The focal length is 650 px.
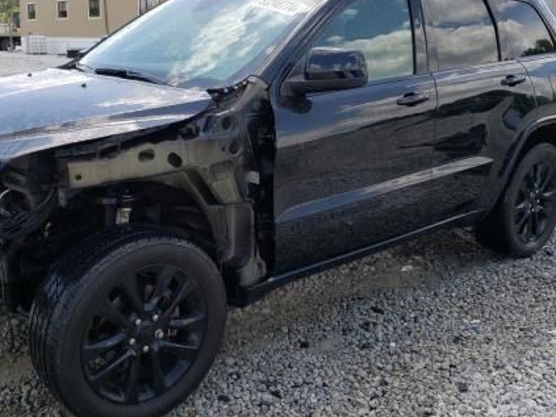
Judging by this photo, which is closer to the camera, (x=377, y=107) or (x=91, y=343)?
(x=91, y=343)

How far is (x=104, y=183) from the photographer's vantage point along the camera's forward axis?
2445mm

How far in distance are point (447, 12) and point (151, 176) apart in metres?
2.20

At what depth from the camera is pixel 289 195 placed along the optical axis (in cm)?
306

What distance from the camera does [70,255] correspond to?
8.29 ft

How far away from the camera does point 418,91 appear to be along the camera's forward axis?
358 cm

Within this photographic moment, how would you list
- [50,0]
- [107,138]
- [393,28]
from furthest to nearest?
[50,0] > [393,28] > [107,138]

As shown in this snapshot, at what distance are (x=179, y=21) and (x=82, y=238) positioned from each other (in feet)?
4.94

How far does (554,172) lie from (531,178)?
274 millimetres

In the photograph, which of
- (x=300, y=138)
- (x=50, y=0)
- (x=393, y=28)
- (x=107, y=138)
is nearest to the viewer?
(x=107, y=138)

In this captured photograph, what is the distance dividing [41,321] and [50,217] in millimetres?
481

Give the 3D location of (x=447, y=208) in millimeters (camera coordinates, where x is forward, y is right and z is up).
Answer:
(4050, 1027, 2)

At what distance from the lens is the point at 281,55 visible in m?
2.98

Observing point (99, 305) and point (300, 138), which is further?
point (300, 138)

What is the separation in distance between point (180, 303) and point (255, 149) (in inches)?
29.9

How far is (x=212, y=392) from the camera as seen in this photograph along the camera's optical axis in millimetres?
3026

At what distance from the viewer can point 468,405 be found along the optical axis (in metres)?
3.03

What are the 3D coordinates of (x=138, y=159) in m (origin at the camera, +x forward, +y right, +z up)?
(2.52, -0.55, 0.19)

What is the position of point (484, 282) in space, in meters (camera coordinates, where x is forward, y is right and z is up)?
(4.44, 1.36, -0.48)

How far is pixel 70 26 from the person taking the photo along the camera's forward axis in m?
34.7

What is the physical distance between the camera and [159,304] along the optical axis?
274cm

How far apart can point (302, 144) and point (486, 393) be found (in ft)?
4.73

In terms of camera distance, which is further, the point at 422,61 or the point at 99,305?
the point at 422,61
